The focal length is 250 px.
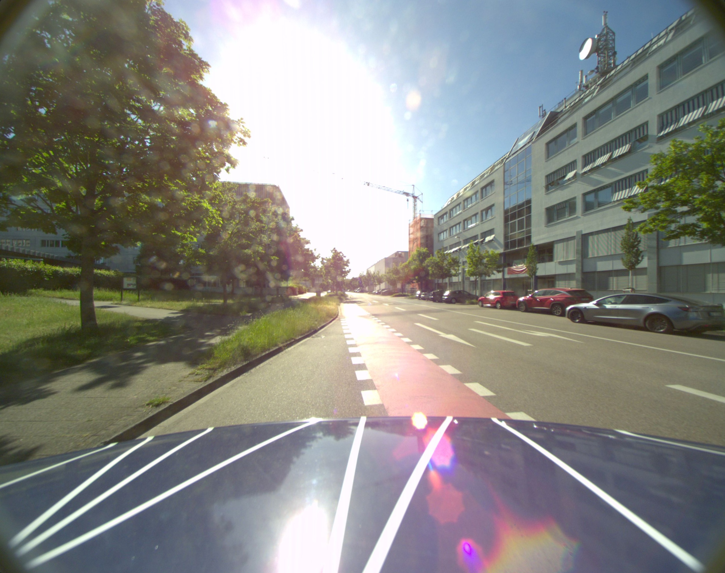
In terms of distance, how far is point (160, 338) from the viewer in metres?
7.54

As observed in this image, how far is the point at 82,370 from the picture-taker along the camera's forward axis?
4793 millimetres

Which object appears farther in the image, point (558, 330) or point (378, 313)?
point (378, 313)

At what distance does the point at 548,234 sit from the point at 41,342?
116 feet

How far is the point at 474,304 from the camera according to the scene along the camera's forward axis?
83.3 ft

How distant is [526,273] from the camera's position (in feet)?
100

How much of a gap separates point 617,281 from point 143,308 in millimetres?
34363

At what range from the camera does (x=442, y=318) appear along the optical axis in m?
14.4

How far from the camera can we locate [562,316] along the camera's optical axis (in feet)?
48.5

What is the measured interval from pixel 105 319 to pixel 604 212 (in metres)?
33.4

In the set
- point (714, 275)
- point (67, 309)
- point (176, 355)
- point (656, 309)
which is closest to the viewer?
point (176, 355)

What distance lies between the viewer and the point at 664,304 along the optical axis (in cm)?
897

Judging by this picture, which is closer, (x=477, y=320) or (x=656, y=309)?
(x=656, y=309)

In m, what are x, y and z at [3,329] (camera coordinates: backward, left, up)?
(-7.71, 10.92, -1.22)

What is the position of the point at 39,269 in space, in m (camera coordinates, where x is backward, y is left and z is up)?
(-18.89, 24.06, 1.46)

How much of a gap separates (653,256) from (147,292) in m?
42.6

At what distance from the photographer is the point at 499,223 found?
35258 mm

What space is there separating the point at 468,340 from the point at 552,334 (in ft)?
11.2

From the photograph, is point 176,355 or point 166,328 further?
point 166,328

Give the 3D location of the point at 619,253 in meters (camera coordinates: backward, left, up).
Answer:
(-20.53, -20.63, 2.88)

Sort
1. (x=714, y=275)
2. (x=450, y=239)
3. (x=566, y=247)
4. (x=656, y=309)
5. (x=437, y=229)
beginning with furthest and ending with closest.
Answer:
(x=437, y=229) > (x=450, y=239) > (x=566, y=247) > (x=714, y=275) > (x=656, y=309)

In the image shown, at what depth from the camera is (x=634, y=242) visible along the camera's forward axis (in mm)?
16524

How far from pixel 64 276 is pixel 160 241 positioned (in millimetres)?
22001
